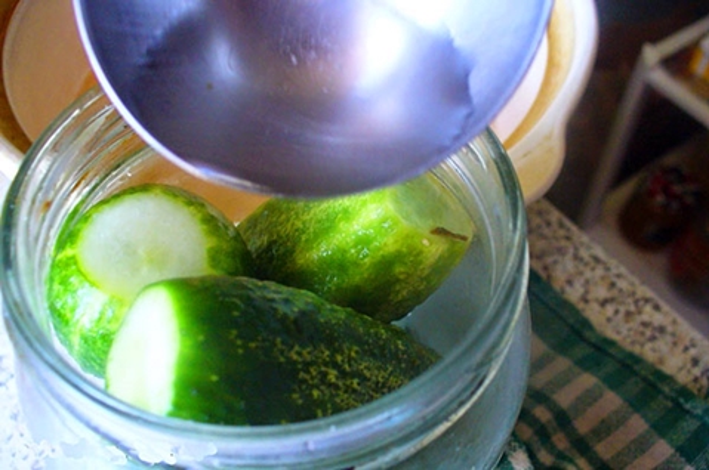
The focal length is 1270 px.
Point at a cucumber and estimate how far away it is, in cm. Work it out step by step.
Position in the image: (253, 353)
Opposite edges: (111, 348), (437, 359)
Size in pixels = √((437 - 111)² + (359 - 348)²) = 326 px
True size ≈ 6.3 cm
Distance from the camera = focal length · true size / size in pixels = 1270 · 6.3 / 326 = 24.5 cm
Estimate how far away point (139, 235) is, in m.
0.27
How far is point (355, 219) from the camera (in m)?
0.28
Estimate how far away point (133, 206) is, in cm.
27.3
